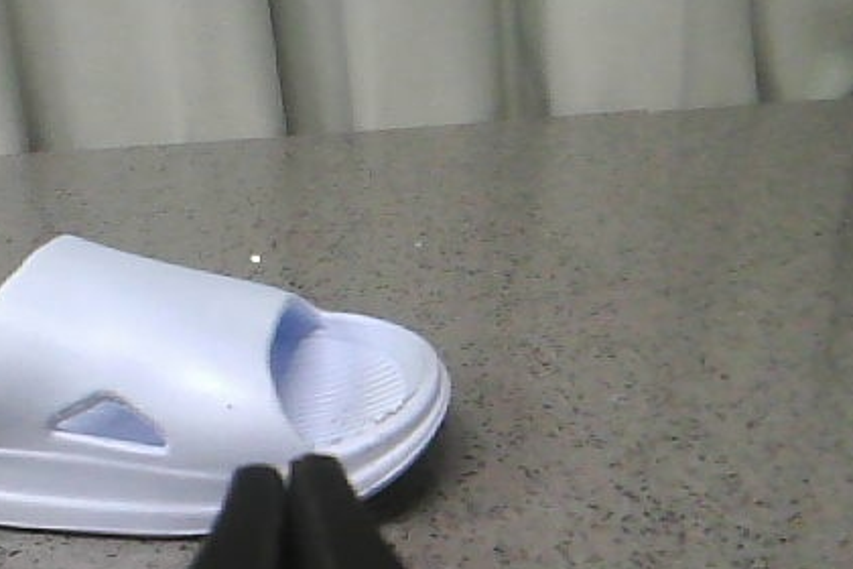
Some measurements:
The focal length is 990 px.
Query: What's the sideways correction so the jaws line up with the triangular cutout? Measure in inches.
Result: 1.8 inches to the left
Query: Depth estimate for the triangular cutout, please. Measure in inches.
Result: Roughly 10.4 inches
